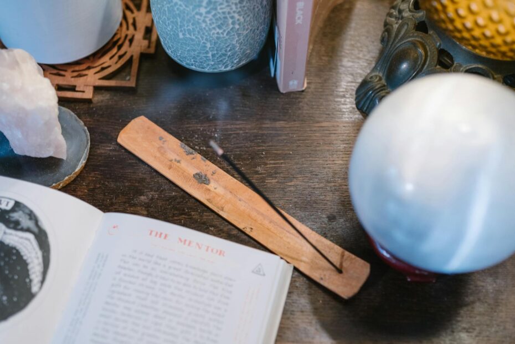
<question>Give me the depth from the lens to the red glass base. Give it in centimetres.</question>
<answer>roughly 59.7 cm</answer>
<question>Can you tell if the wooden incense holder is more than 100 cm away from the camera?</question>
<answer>nope</answer>
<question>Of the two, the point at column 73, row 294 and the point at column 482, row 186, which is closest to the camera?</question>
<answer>the point at column 482, row 186</answer>
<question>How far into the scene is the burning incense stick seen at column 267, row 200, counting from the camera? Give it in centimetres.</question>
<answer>roughly 55.4 cm</answer>
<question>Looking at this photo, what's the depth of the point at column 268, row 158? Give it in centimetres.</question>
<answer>roughly 65.8 cm</answer>
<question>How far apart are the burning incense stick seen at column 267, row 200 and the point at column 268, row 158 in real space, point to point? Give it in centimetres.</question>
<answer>roughly 10.9 cm</answer>
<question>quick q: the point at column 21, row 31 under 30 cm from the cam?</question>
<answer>nope</answer>
